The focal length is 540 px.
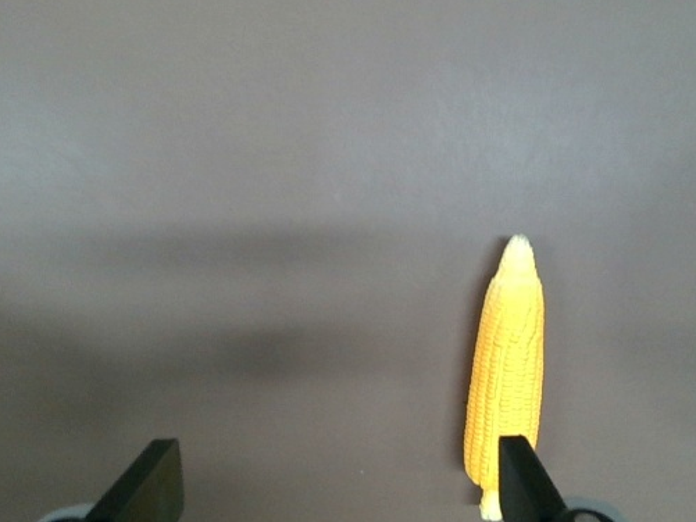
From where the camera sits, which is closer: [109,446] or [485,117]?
[485,117]

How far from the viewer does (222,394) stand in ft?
1.351

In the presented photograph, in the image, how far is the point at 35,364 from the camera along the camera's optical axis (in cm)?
42.2

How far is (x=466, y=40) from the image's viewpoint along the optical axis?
36.0 centimetres

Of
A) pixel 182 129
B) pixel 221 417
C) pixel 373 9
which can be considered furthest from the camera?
pixel 221 417

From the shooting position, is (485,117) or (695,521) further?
(695,521)

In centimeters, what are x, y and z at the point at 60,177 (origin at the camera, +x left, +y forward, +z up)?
(20.9, 39.9, 6.1)

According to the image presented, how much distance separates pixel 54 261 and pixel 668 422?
18.54 inches

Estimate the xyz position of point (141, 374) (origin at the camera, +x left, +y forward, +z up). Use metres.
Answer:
(0.155, 0.415, -0.085)

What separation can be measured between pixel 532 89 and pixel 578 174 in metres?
0.067

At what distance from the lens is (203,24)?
1.229ft

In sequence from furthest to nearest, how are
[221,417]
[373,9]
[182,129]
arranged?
1. [221,417]
2. [182,129]
3. [373,9]

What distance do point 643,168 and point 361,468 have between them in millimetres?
300

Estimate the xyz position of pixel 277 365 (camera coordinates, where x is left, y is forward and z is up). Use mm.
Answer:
(52, 405, -78)

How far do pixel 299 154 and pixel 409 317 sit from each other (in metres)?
0.141

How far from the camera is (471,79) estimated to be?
1.193ft

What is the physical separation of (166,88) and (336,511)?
339mm

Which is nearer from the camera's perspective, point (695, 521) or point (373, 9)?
point (373, 9)

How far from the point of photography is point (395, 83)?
369mm

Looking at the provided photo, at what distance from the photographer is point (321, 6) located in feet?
1.200

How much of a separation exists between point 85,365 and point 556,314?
35.4 centimetres

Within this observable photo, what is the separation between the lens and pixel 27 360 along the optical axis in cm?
42.2

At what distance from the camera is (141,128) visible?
0.389 metres
